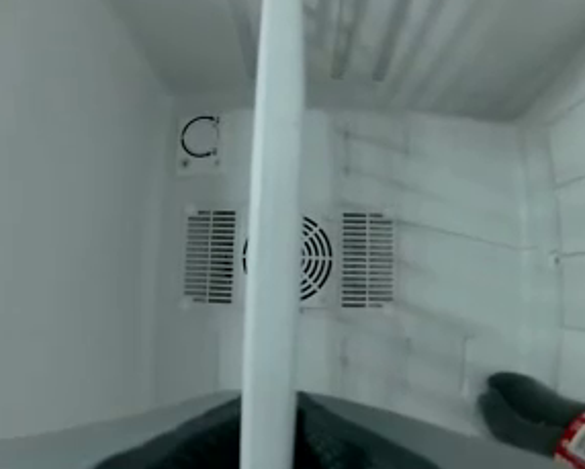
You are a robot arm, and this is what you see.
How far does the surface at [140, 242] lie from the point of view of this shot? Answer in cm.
Approximately 26.8 centimetres.
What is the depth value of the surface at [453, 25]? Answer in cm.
Approximately 19.6 centimetres.
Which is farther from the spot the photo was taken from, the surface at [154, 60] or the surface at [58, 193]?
The surface at [154, 60].
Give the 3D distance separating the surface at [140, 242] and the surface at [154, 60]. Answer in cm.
Approximately 16.8 centimetres.
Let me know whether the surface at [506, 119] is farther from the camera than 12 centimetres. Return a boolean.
True
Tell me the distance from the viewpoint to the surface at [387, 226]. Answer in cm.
Approximately 28.2 centimetres.
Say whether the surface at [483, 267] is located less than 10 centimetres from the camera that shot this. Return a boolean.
False
